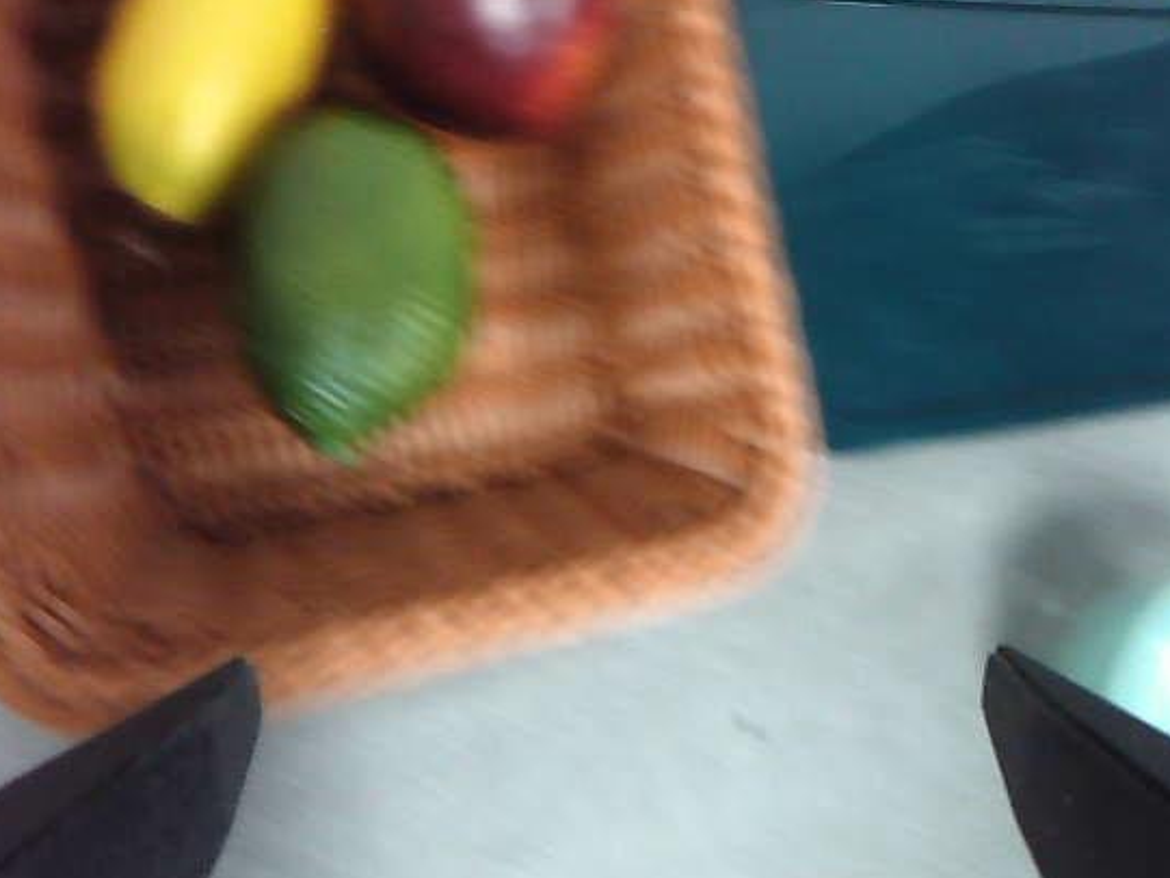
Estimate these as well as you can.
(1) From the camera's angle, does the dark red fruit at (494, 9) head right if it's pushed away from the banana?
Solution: Yes
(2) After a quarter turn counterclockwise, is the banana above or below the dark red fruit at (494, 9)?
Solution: Below
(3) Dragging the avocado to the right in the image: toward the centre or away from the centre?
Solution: Toward the centre
